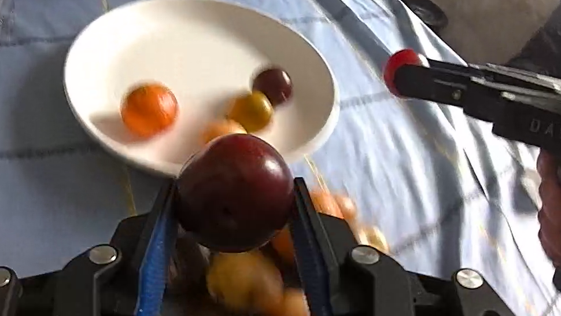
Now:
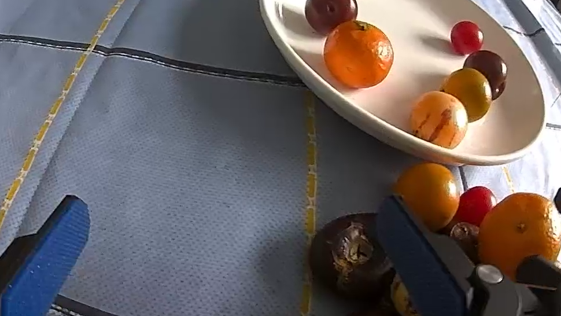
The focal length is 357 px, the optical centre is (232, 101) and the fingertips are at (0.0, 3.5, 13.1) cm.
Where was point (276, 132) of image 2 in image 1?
[100, 191]
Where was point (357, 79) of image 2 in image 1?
[149, 132]
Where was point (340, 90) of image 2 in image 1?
[141, 142]
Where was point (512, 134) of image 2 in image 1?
[304, 127]
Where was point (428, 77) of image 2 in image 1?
[220, 104]
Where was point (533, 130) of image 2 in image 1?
[322, 119]
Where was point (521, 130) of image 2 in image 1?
[311, 122]
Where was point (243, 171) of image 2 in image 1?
[85, 228]
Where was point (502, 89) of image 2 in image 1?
[289, 93]
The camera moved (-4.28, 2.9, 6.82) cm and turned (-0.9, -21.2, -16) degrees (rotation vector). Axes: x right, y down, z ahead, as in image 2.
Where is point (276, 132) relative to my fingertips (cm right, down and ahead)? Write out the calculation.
Same point in image 1: (100, 191)
Lens distortion: too large to triangulate
Estimated depth ~ 21.1 cm
Right of the camera = (x - centre x) * depth / focal length = (276 - 232) * 21.1 / 357 = 2.6 cm
Down from the camera = (y - centre y) * depth / focal length = (132 - 101) * 21.1 / 357 = 1.8 cm
Offset = (right, down, depth) - fingertips = (2.6, 1.8, 21.1) - (0.0, 3.5, 13.1) = (2.6, -1.7, 8.0) cm
Between the fingers? no
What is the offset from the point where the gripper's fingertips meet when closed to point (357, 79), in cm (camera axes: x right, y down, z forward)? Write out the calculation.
Same point in image 1: (149, 132)
Lens distortion: too large to triangulate
Estimated depth ~ 21.4 cm
Right of the camera ~ 7.9 cm
Down from the camera ~ -1.4 cm
Offset = (right, down, depth) - fingertips = (7.9, -1.4, 21.4) - (0.0, 3.5, 13.1) = (7.9, -4.9, 8.3) cm
Between the fingers? no
